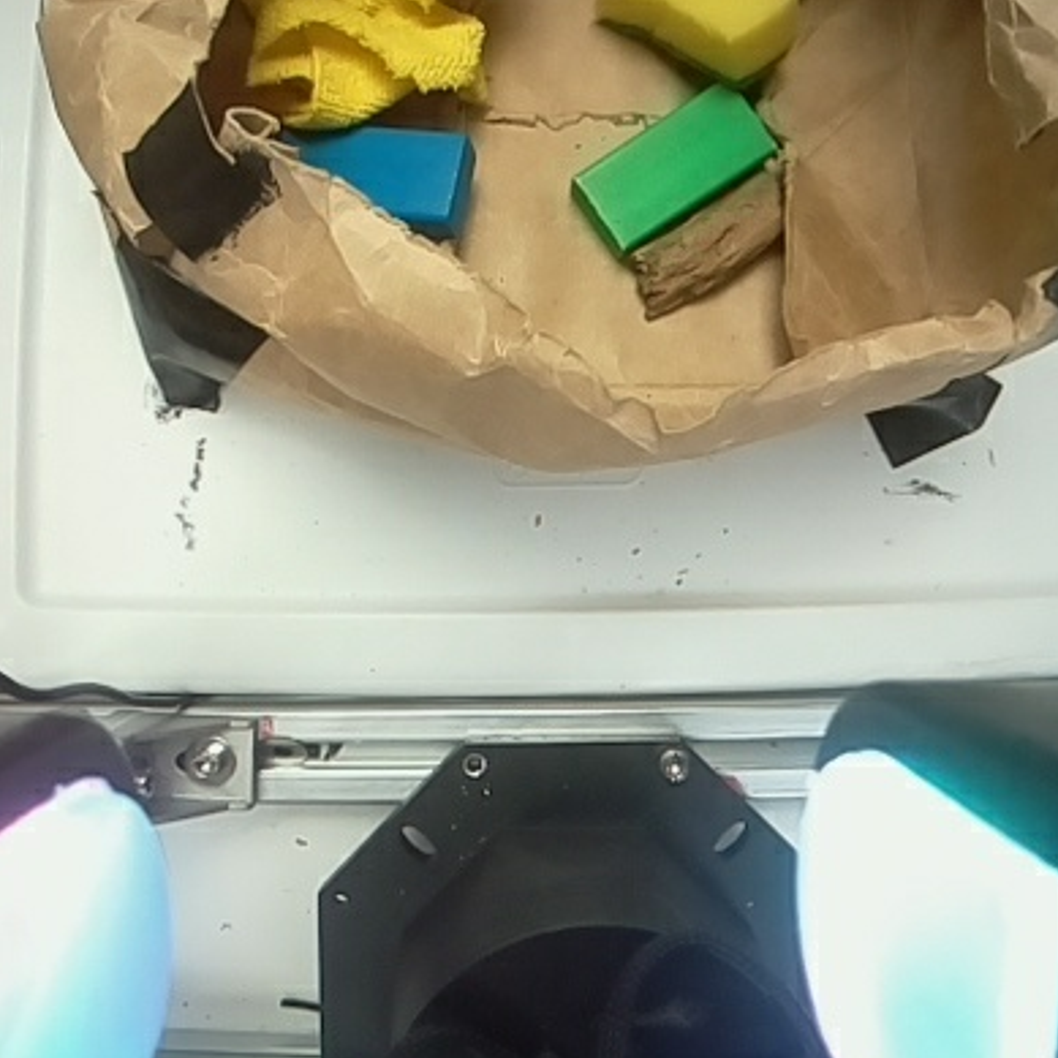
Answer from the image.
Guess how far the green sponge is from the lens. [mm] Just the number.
287

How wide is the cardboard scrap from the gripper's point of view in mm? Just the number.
25

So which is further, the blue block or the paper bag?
blue block

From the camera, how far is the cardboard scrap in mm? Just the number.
284

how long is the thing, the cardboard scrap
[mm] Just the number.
55

